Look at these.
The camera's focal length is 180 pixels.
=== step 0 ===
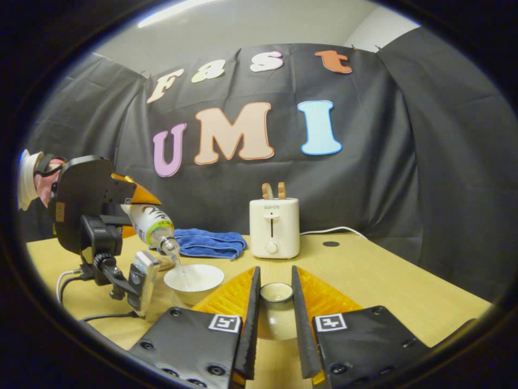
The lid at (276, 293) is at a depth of eleven centimetres.
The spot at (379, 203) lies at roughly sixty-four centimetres from the camera.
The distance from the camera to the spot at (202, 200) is eighty-seven centimetres.
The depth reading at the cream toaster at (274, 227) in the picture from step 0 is forty-five centimetres.
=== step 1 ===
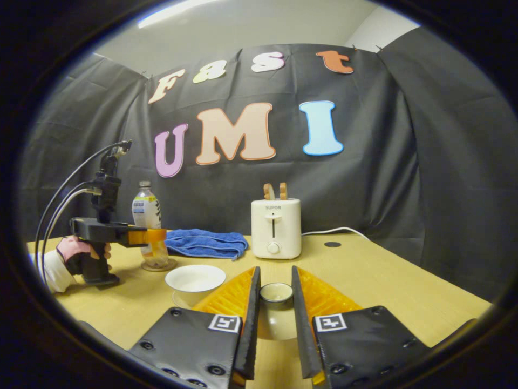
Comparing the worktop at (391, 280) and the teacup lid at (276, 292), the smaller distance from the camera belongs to the teacup lid.
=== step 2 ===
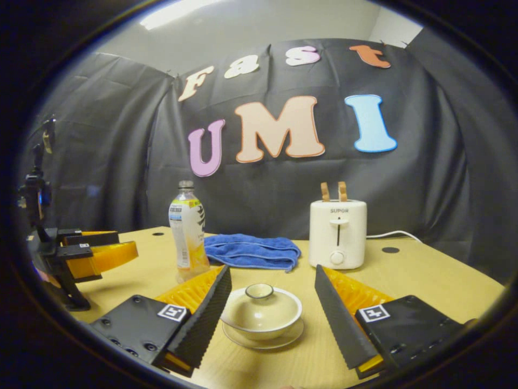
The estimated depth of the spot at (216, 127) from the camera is ninety centimetres.
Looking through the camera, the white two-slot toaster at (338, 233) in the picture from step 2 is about thirty-four centimetres away.
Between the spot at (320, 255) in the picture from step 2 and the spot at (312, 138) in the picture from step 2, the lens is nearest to the spot at (320, 255) in the picture from step 2.
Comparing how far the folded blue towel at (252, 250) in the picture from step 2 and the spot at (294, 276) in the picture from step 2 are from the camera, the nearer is the spot at (294, 276) in the picture from step 2.
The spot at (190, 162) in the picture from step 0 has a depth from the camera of eighty-eight centimetres.
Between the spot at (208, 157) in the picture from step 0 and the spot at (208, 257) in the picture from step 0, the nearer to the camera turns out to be the spot at (208, 257) in the picture from step 0.
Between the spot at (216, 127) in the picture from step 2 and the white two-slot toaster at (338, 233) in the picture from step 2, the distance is eighty-seven centimetres.
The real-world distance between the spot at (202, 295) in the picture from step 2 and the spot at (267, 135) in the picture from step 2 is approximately seventy-eight centimetres.
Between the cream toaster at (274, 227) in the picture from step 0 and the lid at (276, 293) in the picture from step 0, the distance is thirty-three centimetres.
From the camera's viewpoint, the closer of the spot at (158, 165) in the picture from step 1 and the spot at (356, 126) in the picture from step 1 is the spot at (356, 126) in the picture from step 1.
